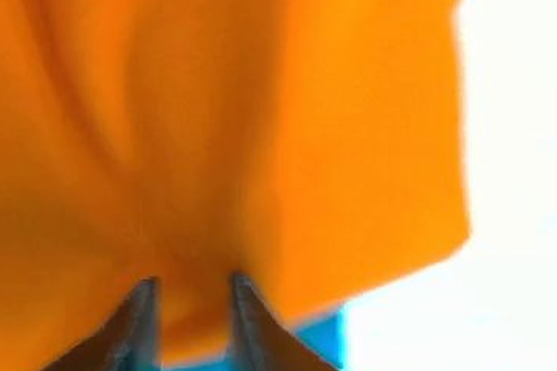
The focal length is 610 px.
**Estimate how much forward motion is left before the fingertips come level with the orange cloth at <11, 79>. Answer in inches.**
Close to 2.1 in.

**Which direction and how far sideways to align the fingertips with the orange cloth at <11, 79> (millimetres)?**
Probably 49 mm to the left.

